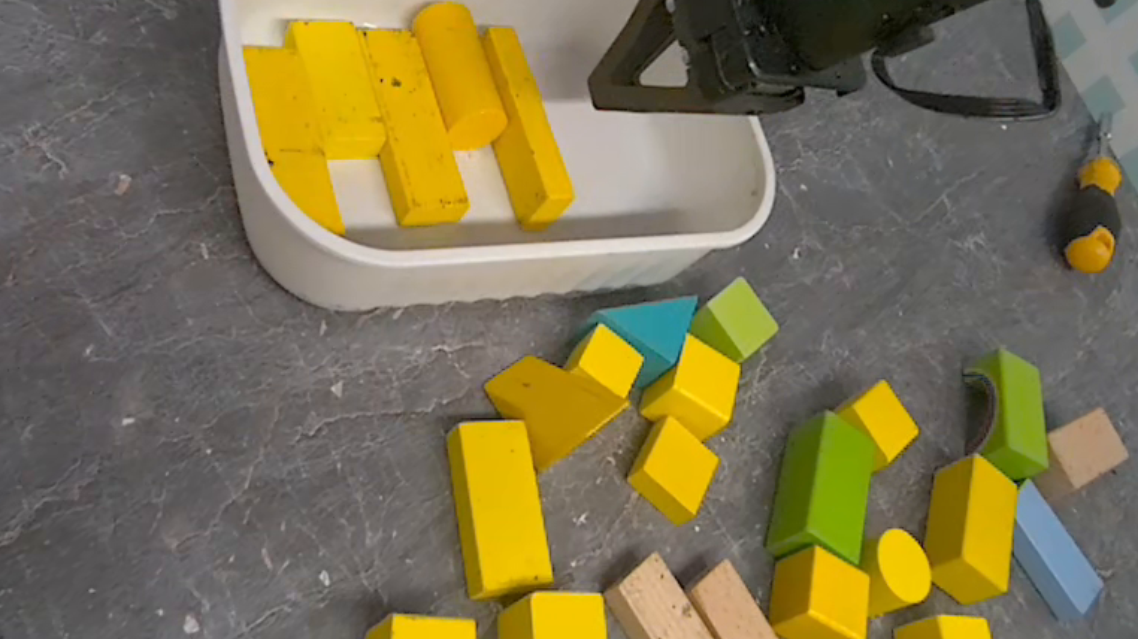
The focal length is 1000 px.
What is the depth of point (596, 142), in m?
0.513
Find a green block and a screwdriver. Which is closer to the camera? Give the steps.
Green block: at (828, 451), depth ≈ 45.0 cm
Screwdriver: at (1086, 233), depth ≈ 65.2 cm
Depths: 45.0 < 65.2
Closer: green block
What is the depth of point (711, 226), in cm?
48.6
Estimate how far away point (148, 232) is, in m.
0.384
